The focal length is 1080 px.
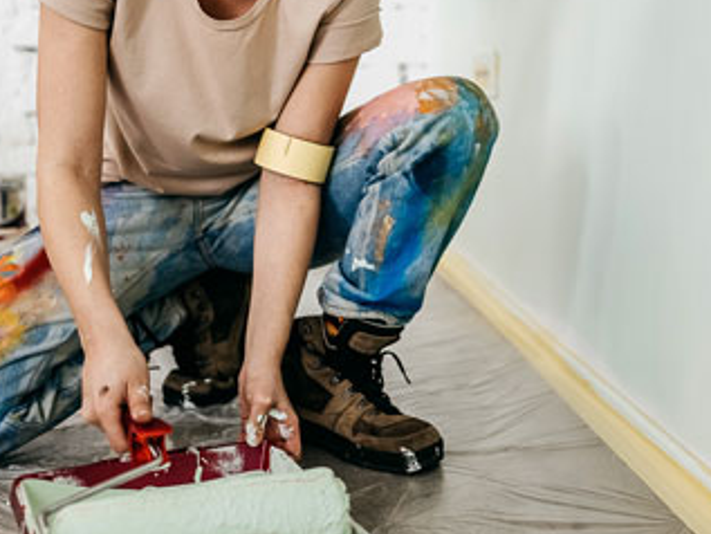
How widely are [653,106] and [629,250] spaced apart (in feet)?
0.66

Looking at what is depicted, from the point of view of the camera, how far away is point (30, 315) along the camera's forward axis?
1.28 m

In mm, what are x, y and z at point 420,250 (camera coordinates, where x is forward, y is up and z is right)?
(1303, 20, 79)

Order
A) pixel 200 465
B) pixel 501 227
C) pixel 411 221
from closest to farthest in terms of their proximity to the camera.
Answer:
pixel 200 465, pixel 411 221, pixel 501 227

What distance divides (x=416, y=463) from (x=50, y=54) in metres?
0.60

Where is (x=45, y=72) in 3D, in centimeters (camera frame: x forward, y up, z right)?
(118, 20, -32)

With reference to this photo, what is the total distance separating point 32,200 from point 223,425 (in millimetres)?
1199

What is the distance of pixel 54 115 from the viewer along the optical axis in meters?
1.17

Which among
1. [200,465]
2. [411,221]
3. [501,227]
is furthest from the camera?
[501,227]

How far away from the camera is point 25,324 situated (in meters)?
1.28

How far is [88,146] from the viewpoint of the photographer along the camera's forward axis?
119cm

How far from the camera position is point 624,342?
139cm

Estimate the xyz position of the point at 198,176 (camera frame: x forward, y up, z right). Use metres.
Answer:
(1.35, 0.11, -0.18)

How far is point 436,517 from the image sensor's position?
1174 mm

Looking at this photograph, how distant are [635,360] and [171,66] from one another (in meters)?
0.66

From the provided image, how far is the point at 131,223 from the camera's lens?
4.39 feet

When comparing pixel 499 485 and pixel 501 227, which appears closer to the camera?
pixel 499 485

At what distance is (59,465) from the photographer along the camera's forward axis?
4.45 ft

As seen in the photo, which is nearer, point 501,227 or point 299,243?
point 299,243

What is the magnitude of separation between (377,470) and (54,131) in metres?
0.52

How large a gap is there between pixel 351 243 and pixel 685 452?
46cm

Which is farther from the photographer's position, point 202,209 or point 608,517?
point 202,209

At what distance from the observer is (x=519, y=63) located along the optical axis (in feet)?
5.95
